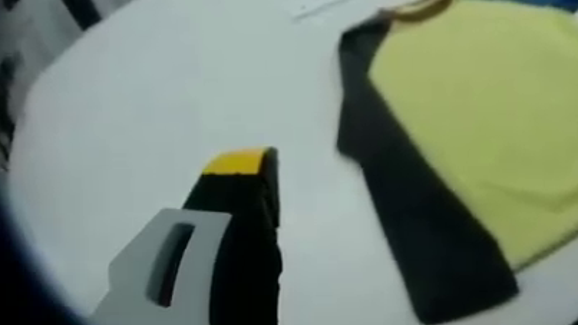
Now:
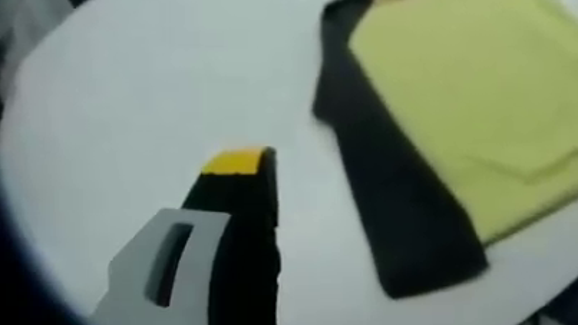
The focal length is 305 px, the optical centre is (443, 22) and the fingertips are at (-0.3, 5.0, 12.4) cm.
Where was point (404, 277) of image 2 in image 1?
[437, 305]
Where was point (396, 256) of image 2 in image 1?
[428, 285]
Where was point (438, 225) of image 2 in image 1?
[467, 253]
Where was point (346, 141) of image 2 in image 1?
[371, 174]
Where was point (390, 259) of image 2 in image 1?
[423, 288]
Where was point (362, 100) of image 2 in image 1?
[383, 130]
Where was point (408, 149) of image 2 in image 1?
[432, 179]
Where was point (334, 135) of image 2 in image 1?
[361, 171]
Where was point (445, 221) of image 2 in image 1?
[474, 248]
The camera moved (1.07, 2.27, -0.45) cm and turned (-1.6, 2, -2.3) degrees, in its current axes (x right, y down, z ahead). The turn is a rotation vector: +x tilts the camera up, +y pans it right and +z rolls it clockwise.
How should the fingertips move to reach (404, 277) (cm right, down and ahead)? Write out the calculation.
In image 1: (437, 305)
Lens distortion: too large to triangulate
Estimated depth ≈ 17.5 cm
Right of the camera ≈ -3.1 cm
Down from the camera ≈ 20.1 cm
Offset = (right, down, depth) - fingertips = (-3.1, 20.1, 17.5) - (-0.3, 5.0, 12.4) = (-2.8, 15.1, 5.1) cm
Between the fingers? no
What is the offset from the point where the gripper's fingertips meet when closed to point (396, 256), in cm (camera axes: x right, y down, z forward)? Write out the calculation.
In image 1: (428, 285)
Lens distortion: too large to triangulate
Estimated depth ≈ 18.9 cm
Right of the camera ≈ -3.8 cm
Down from the camera ≈ 18.9 cm
Offset = (right, down, depth) - fingertips = (-3.8, 18.9, 18.9) - (-0.3, 5.0, 12.4) = (-3.5, 13.9, 6.5) cm
Between the fingers? no
